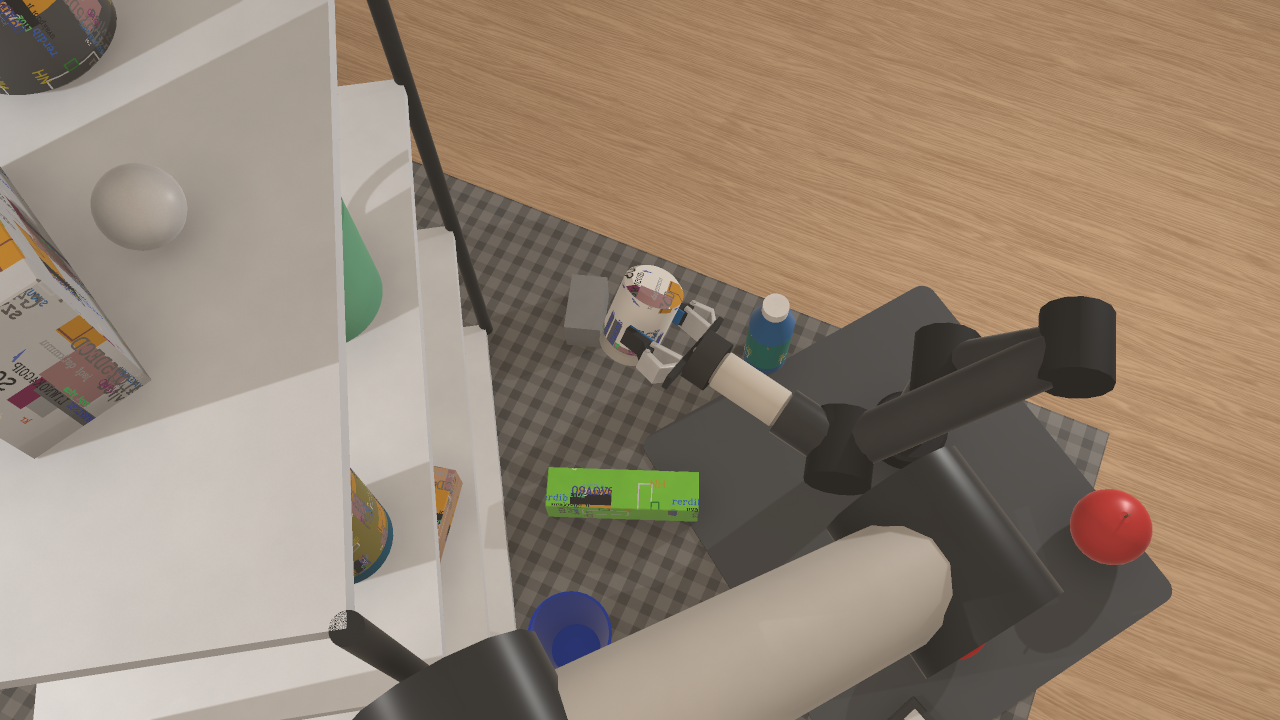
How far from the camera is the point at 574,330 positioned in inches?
48.13

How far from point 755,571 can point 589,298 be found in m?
0.378

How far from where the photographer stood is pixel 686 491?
113.3cm

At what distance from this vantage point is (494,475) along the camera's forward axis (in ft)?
3.857

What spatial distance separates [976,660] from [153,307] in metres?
0.914

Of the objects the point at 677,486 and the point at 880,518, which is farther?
the point at 677,486

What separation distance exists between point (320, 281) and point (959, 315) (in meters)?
1.791

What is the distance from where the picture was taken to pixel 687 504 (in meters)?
1.126

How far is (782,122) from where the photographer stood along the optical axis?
7.579ft

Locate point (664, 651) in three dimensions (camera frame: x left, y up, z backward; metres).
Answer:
(-0.013, -0.151, -0.525)

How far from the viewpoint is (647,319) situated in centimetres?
102.0

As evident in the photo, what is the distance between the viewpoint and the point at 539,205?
2.224 m

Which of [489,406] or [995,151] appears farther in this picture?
[995,151]

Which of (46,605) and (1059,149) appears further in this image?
(1059,149)

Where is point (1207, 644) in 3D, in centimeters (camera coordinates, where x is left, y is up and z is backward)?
(-101.4, -50.8, -181.5)

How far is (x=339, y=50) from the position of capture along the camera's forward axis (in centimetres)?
241.4

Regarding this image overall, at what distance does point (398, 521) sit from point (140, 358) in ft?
0.785
